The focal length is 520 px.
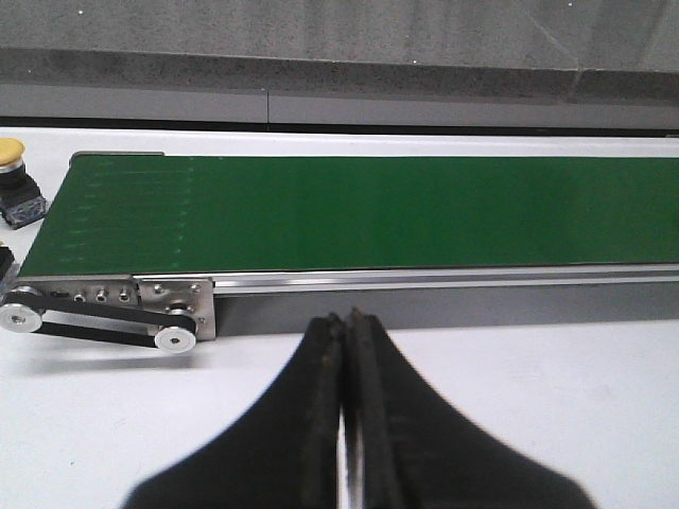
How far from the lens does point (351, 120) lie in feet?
2.151

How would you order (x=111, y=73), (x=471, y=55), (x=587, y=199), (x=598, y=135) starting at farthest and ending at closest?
(x=598, y=135)
(x=471, y=55)
(x=111, y=73)
(x=587, y=199)

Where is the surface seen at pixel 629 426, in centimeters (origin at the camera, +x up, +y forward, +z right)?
(-14.1, 37.7, 20.8)

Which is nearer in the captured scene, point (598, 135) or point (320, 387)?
point (320, 387)

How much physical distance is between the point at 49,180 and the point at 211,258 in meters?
0.272

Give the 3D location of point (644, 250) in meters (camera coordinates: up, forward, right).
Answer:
(-0.016, 0.417, 0.242)

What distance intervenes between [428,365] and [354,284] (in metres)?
0.089

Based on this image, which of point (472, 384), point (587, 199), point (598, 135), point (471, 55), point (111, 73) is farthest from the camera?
point (598, 135)

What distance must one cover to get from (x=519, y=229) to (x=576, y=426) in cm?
15.2

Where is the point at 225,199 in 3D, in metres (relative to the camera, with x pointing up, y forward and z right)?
(0.026, 0.429, -0.095)

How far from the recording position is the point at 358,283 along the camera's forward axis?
1.264ft

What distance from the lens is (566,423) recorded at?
1.232ft

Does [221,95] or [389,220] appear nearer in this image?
[389,220]

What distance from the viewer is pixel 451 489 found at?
5.7 centimetres

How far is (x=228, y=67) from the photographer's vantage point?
58.5 centimetres

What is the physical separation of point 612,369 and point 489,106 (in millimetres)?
359

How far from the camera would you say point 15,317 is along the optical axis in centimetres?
33.5

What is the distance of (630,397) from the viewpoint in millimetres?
396

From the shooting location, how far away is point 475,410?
0.378m

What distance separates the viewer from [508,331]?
0.436 metres

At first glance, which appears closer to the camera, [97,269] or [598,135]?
[97,269]

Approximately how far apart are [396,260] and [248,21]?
42.2 cm

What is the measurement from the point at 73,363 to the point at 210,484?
1.237ft
